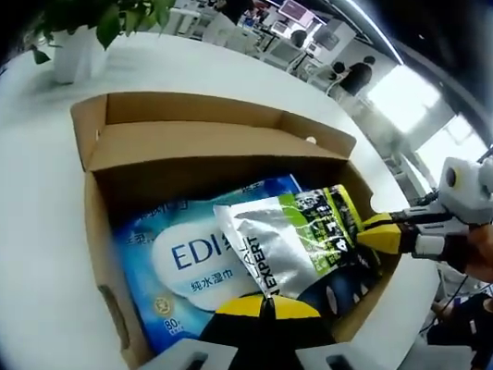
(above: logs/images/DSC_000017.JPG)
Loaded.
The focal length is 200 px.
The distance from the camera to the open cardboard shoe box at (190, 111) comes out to 9.9 inches.
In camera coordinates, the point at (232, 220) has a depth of 4.9 inches.
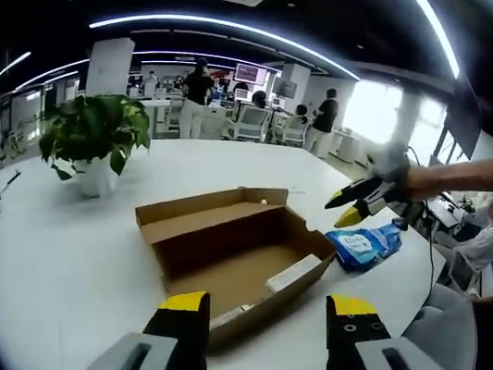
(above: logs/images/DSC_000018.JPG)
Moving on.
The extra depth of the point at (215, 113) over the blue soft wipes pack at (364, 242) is 98.7 inches.
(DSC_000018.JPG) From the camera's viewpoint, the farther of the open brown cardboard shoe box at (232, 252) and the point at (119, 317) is the open brown cardboard shoe box at (232, 252).
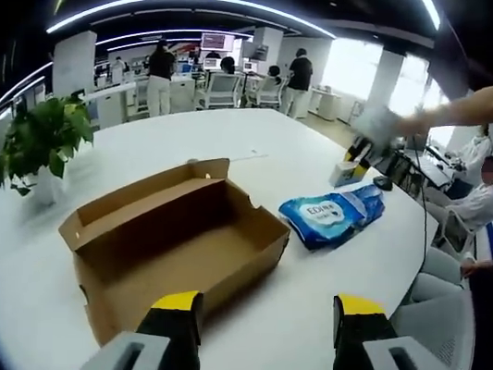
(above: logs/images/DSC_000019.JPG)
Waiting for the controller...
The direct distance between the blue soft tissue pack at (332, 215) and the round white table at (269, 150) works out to 14.7 inches.
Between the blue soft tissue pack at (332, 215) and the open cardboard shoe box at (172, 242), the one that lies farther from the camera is the blue soft tissue pack.
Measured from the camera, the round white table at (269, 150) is 27.0 inches away.
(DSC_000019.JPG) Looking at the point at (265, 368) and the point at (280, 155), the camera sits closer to the point at (265, 368).
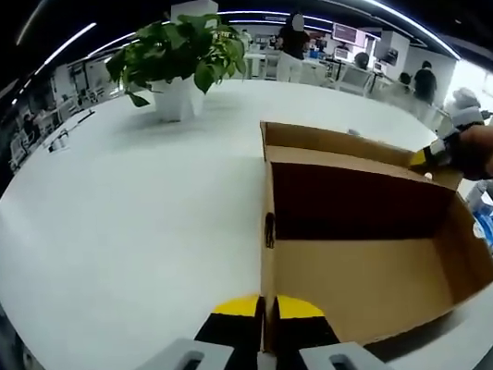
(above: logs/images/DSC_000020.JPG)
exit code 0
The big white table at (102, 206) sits 10.5 inches from the camera.
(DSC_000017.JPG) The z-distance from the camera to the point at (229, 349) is 2.0 inches.
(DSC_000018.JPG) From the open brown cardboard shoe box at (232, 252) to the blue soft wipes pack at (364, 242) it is 13.3 inches.
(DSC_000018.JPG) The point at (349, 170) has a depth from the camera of 147.0 inches.
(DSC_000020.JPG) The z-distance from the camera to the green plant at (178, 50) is 12.8 inches.
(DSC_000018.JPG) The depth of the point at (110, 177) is 19.0 inches.
